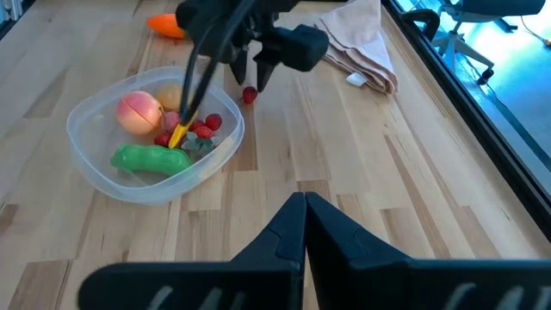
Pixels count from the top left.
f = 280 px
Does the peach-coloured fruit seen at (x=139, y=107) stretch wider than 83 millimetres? No
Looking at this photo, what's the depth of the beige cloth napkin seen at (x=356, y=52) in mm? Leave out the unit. 471
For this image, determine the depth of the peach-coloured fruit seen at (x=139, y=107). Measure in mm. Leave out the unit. 316
